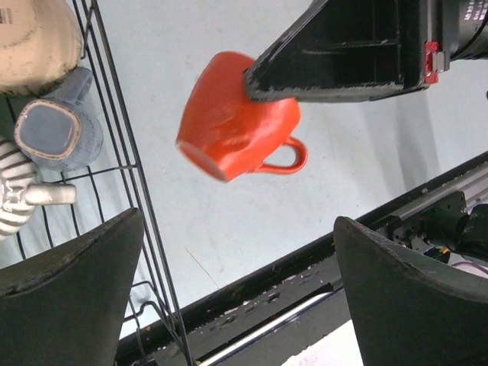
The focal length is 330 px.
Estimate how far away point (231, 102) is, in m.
0.166
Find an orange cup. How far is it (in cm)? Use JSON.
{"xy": [235, 129], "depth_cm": 16.6}
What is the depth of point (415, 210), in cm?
57.5
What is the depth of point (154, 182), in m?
0.395
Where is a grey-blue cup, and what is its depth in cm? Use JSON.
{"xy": [58, 130], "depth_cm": 25.1}
